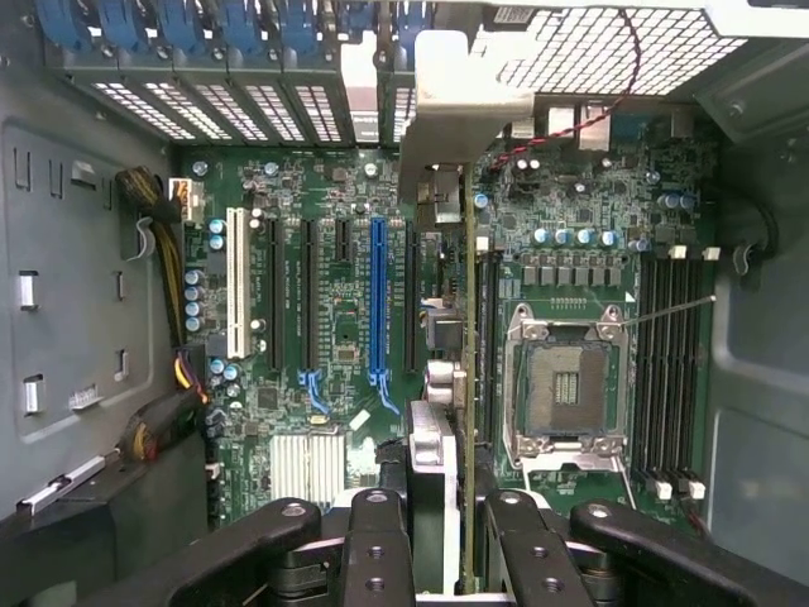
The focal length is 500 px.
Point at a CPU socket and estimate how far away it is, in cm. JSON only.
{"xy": [563, 378], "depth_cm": 30.6}
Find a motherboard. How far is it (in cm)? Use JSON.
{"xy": [329, 290], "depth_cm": 29.9}
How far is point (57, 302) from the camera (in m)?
0.194
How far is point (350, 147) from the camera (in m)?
0.293
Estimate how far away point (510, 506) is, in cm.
10.6
